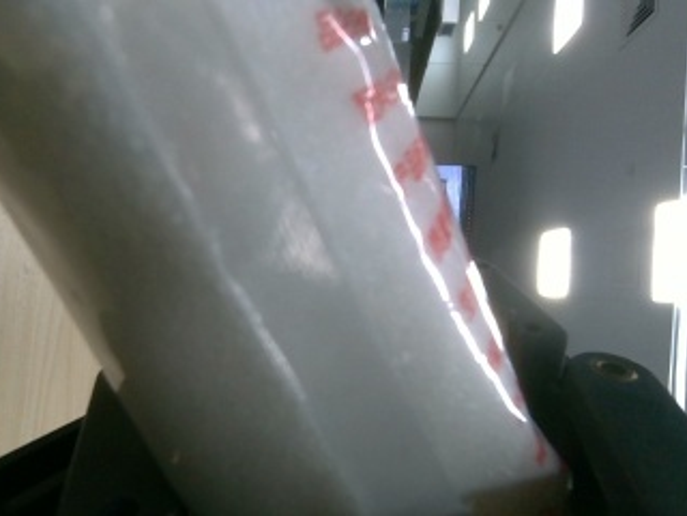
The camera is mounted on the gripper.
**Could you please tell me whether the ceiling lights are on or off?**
The ceiling lights are on.

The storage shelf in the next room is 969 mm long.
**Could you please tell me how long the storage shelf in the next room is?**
The storage shelf in the next room is 969 mm long.

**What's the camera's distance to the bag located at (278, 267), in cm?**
5.5 centimeters.

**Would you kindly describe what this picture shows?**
A shiny, whitish plastic-like package with a row of red markings fills much of the view, with dark gripper parts around it and a room with ceiling lights behind.

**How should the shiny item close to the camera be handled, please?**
Please hold it gently but securely, as its glossy surface may be slippery and could tear if squeezed too hard.

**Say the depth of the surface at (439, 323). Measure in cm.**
6.2 centimeters.

